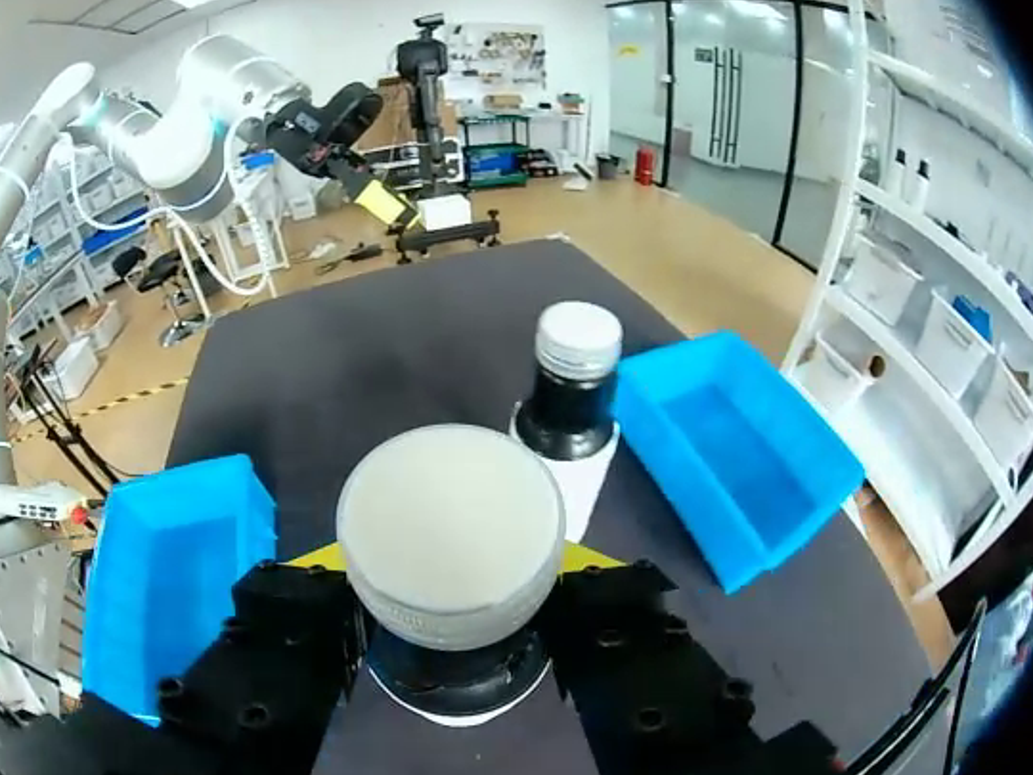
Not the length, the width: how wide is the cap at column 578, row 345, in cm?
~4.0cm.
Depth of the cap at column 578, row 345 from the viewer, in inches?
~7.0in.
